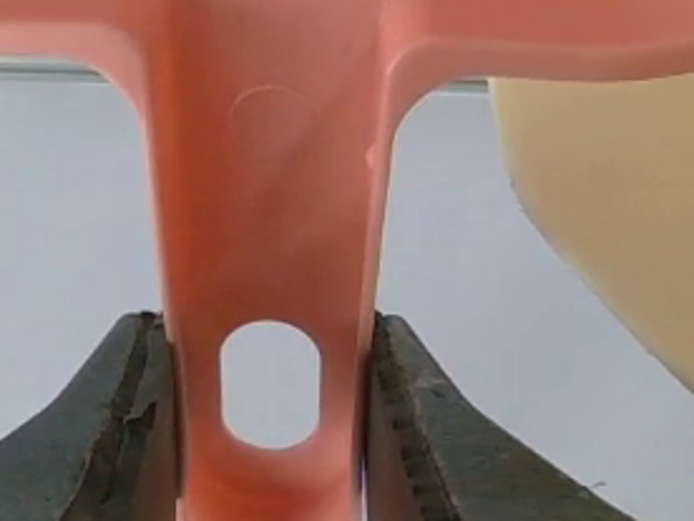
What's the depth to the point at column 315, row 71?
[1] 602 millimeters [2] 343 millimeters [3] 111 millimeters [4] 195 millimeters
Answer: 3
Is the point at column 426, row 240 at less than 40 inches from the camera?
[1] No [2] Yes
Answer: 2
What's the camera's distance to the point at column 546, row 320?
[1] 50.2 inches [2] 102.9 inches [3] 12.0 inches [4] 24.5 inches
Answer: 4
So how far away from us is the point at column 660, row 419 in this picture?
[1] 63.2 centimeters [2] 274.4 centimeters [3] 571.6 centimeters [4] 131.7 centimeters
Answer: 1
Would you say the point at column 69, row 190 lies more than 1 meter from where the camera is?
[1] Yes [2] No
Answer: 2
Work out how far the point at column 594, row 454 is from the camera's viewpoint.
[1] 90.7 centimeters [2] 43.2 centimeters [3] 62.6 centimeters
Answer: 3
